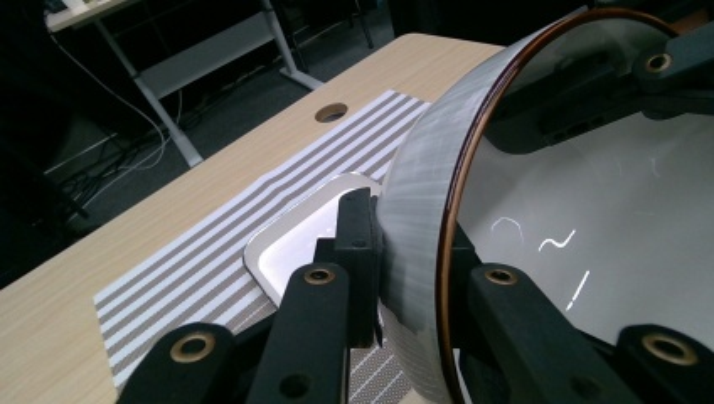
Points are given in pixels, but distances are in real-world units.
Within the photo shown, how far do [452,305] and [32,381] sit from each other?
0.430 metres

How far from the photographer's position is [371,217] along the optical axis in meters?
0.095

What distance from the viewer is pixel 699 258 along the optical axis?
12.8cm

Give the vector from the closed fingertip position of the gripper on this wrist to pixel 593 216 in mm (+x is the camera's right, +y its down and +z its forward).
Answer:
(87, -2, 35)

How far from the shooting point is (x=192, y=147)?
6.091 ft

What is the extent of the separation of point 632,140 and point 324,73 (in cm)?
219.8

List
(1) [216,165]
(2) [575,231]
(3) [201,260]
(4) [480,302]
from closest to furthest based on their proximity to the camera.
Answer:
(4) [480,302], (2) [575,231], (3) [201,260], (1) [216,165]

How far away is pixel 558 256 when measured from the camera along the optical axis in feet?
0.478

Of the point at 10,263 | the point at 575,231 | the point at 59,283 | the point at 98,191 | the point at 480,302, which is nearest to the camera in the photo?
the point at 480,302

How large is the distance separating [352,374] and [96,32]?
6.397 ft

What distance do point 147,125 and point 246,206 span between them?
1.868 metres

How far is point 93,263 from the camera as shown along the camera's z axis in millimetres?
429

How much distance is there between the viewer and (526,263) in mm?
144

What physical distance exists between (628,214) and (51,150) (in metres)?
2.393

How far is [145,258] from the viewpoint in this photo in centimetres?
41.1

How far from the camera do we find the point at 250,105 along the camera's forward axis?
6.906 ft

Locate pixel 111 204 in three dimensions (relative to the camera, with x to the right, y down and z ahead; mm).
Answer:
(-1146, 11, 1697)

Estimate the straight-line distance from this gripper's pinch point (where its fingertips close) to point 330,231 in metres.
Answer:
0.254

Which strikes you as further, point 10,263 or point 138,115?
point 138,115

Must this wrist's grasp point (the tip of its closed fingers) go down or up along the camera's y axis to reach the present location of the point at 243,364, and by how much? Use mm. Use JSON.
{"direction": "down", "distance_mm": 21}

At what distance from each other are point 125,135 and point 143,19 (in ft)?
2.006

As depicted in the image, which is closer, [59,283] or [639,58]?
[639,58]

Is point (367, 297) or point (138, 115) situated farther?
point (138, 115)

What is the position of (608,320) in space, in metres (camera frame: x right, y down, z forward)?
(0.091, 0.043, 0.132)

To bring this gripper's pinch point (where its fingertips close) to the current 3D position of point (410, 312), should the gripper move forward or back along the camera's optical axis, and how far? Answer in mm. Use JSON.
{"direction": "back", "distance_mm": 39}

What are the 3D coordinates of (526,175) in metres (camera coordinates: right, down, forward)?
(0.071, -0.011, 0.152)

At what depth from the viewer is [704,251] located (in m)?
0.128
